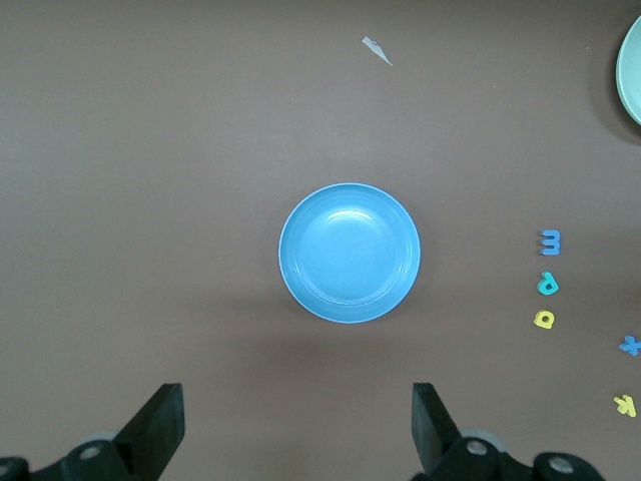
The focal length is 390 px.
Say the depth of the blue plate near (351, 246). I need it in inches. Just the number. 22.0
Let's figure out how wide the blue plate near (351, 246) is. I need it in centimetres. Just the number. 19.6
